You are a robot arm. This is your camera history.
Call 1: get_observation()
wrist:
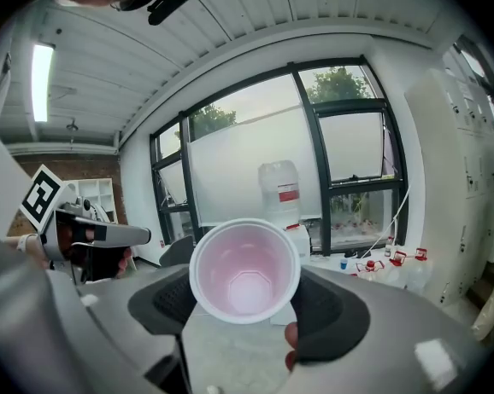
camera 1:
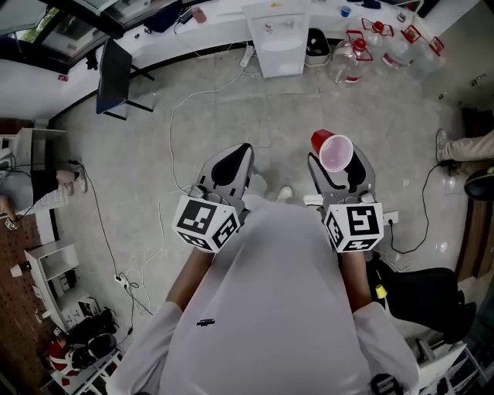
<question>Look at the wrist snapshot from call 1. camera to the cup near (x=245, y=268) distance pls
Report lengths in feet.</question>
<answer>0.3</answer>
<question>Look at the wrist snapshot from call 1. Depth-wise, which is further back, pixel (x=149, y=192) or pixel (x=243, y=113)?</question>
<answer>pixel (x=149, y=192)</answer>
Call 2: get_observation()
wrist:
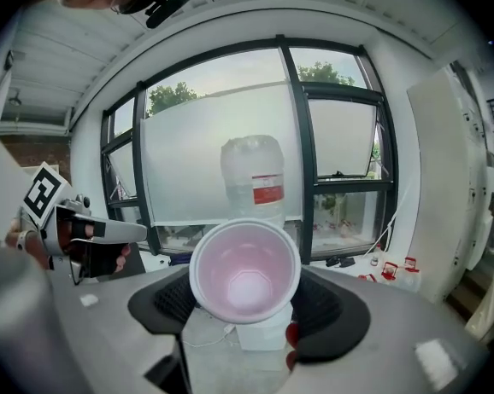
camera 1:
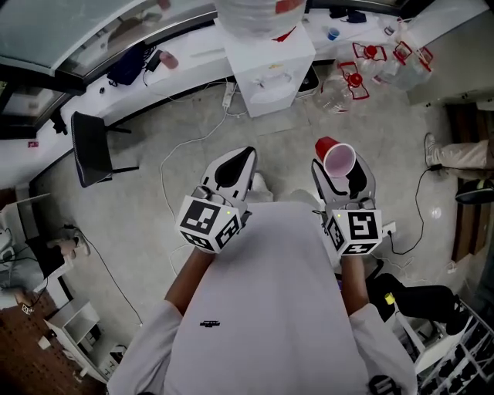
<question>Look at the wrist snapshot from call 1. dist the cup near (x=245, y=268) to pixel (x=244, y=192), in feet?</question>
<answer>4.7</answer>
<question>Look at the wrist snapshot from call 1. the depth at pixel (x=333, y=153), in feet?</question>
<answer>3.8</answer>
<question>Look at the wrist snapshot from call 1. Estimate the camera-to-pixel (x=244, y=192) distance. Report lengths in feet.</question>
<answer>5.0</answer>
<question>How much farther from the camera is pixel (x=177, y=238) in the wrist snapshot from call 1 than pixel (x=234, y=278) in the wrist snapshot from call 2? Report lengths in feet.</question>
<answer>6.9</answer>
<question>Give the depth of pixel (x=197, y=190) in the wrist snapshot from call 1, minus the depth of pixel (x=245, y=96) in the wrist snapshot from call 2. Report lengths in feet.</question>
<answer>2.7</answer>
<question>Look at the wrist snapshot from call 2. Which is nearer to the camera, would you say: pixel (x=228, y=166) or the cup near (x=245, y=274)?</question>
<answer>cup near (x=245, y=274)</answer>
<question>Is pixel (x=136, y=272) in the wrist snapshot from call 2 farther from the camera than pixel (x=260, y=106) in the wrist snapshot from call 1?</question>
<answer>no</answer>
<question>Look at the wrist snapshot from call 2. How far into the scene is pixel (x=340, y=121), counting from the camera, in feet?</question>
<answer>3.0</answer>
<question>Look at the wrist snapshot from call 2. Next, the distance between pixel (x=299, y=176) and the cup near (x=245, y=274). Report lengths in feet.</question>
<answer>3.4</answer>
